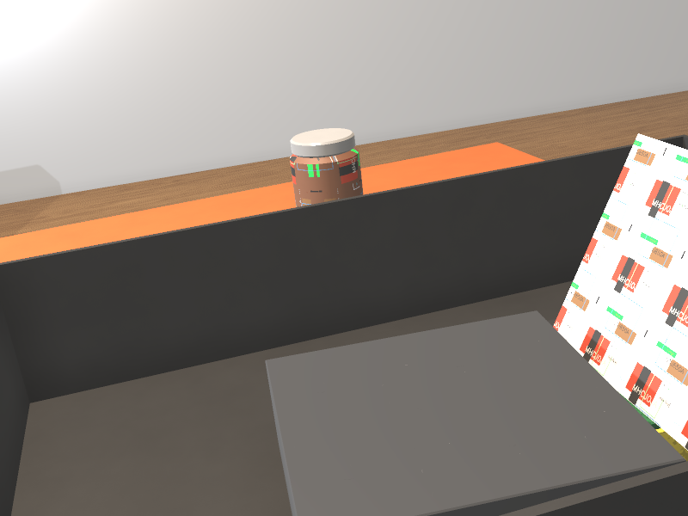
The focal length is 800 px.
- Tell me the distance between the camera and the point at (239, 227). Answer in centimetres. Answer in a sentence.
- The point at (239, 227) is at a depth of 63.1 centimetres.
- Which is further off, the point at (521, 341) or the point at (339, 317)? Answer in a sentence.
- Between the point at (521, 341) and the point at (339, 317), the greater distance from the camera belongs to the point at (339, 317).
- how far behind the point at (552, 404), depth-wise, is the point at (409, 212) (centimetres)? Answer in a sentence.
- How much farther the point at (409, 212) is than the point at (552, 404) from the camera: 23.3 centimetres.
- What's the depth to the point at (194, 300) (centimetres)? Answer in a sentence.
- The point at (194, 300) lies at roughly 64.1 centimetres from the camera.
